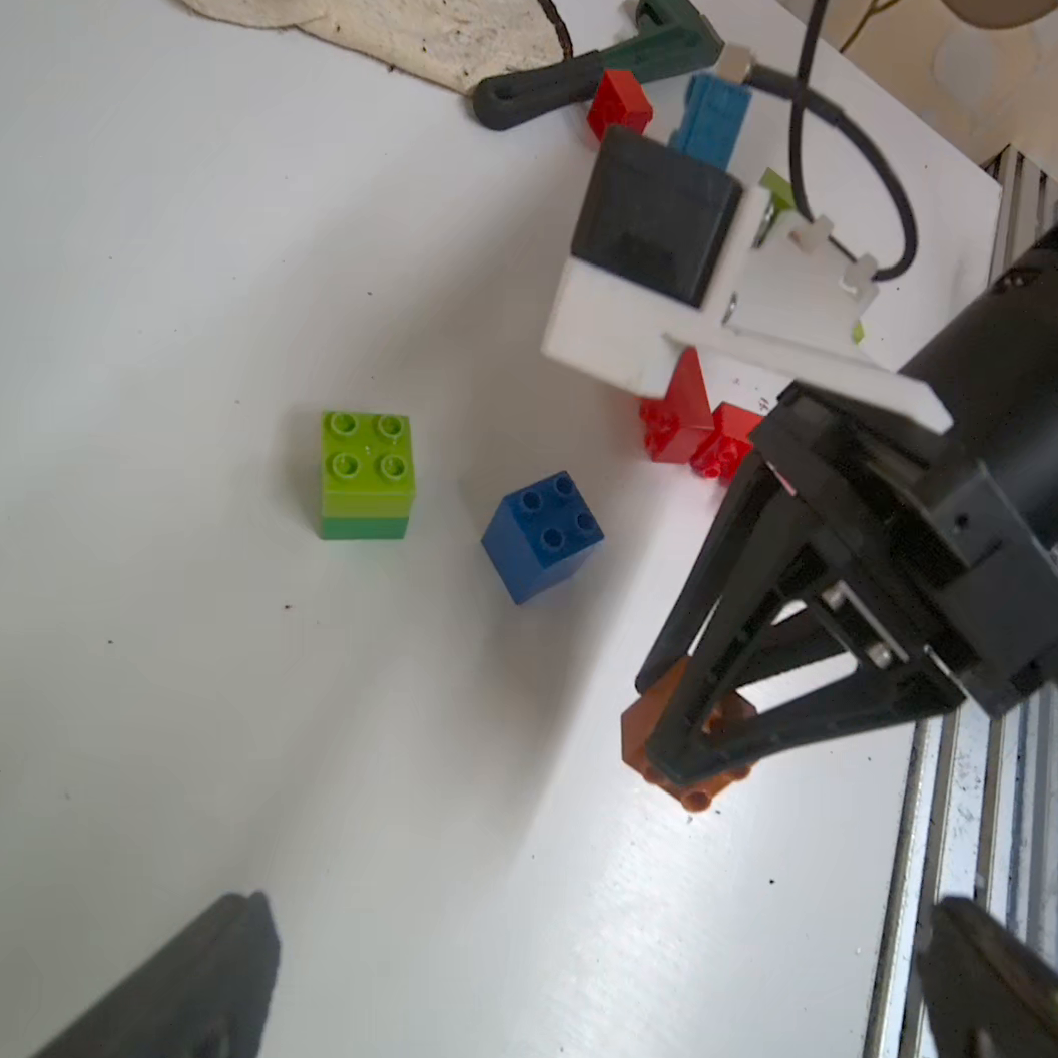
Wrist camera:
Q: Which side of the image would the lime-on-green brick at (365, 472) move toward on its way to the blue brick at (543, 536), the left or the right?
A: right
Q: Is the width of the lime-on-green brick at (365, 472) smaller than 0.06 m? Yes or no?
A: yes
